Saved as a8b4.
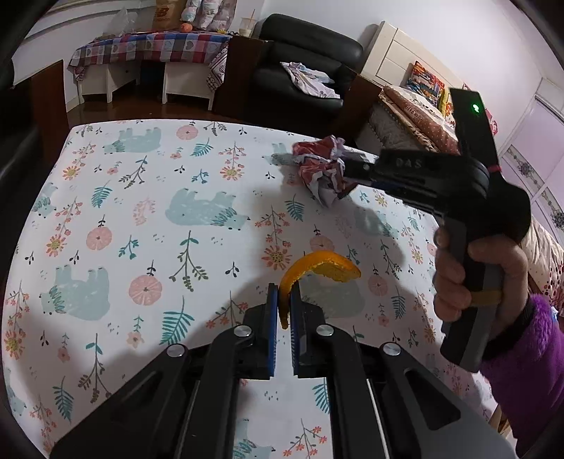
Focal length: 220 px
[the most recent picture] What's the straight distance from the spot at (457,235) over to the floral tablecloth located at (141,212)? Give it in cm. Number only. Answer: 23.9
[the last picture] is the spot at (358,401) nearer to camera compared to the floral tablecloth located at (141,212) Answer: yes
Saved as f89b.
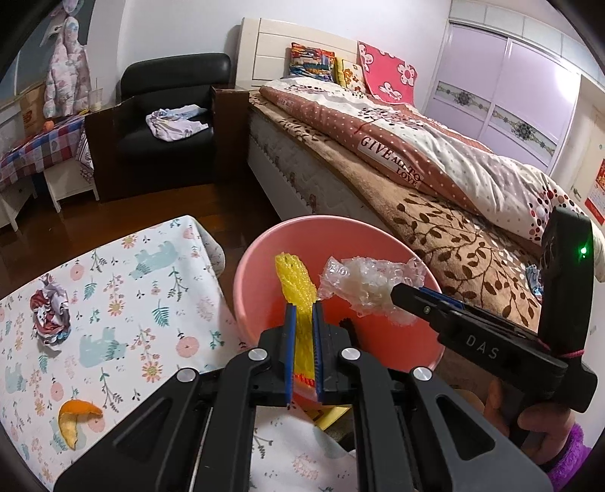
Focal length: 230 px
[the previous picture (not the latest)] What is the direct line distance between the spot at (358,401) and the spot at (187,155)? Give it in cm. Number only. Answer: 22.5
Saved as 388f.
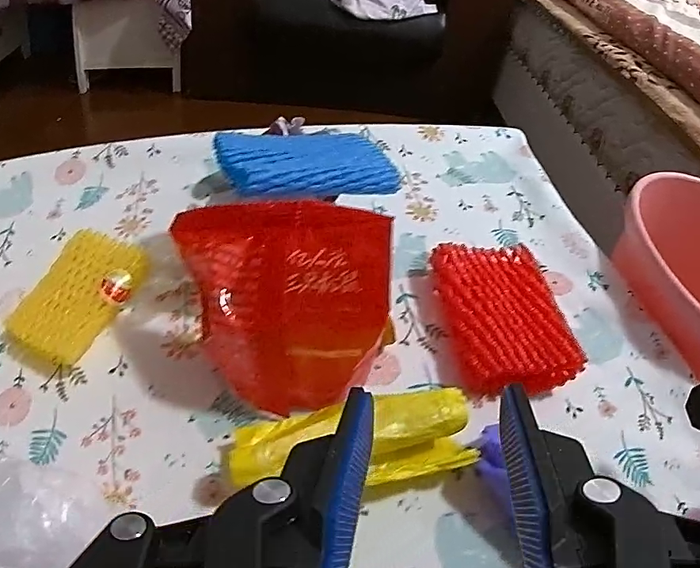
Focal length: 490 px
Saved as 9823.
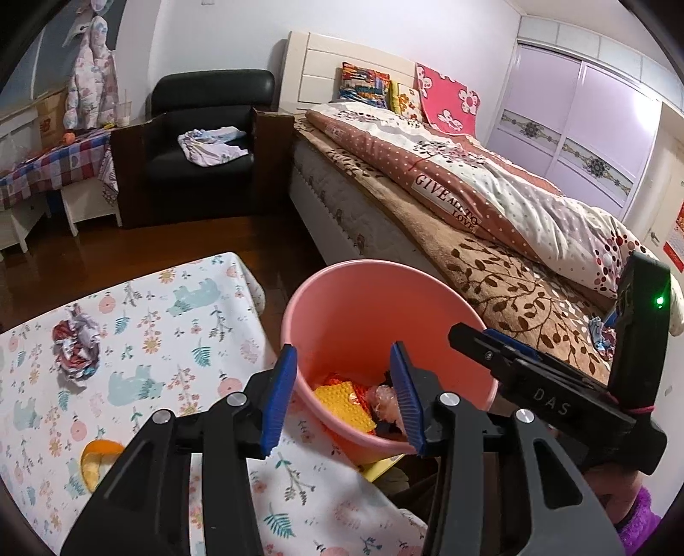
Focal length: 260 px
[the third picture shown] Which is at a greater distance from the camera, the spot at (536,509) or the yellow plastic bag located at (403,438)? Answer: yellow plastic bag located at (403,438)
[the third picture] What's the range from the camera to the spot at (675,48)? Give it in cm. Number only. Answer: 63.5
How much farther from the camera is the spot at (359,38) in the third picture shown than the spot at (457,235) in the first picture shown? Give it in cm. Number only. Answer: 105.5
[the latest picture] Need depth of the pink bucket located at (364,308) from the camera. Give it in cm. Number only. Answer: 34.1
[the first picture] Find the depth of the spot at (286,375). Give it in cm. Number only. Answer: 11.2
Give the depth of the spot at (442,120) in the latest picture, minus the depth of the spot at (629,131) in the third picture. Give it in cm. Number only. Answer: 99.5
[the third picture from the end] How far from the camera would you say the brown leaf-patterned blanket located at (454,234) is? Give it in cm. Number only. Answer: 37.0
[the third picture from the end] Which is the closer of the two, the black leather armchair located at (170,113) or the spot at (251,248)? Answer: spot at (251,248)
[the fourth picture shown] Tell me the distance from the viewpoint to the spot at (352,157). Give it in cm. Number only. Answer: 77.5
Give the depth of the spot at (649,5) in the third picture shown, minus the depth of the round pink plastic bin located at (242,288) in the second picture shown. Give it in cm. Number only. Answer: 60.9
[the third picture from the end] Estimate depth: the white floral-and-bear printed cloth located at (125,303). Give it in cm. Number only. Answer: 18.8
